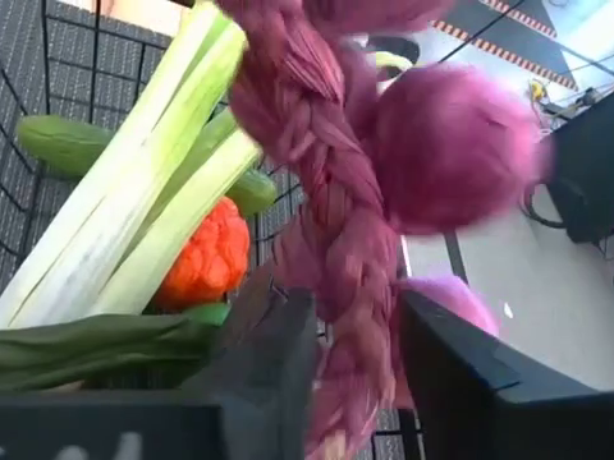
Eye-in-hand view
What is the true 3D distance from the spot at pixel <580, 202> to the spot at pixel <261, 76> in cm? The spot at pixel <261, 76> lies at a distance from the spot at pixel <580, 202> of about 230.9 cm.
What is the true 3D distance from the spot at pixel <431, 224> to the spot at pixel <67, 316> in cm? The spot at pixel <67, 316> lies at a distance from the spot at pixel <431, 224> of about 17.1 cm.
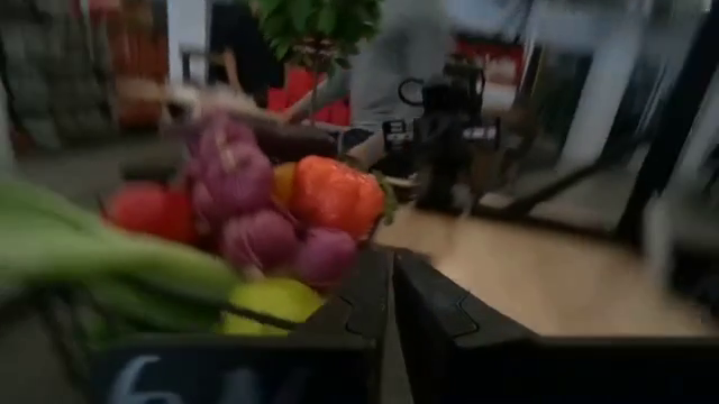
What is the true 3D distance from the spot at pixel <154, 203> to the spot at pixel <449, 186> in cm? The spot at pixel <449, 186> lies at a distance from the spot at pixel <154, 203> of about 56.6 cm.
What is the true 3D distance from the spot at pixel <117, 222> to the spot at pixel <215, 130> in cm? The spot at pixel <215, 130> lies at a distance from the spot at pixel <117, 222> of about 9.8 cm.
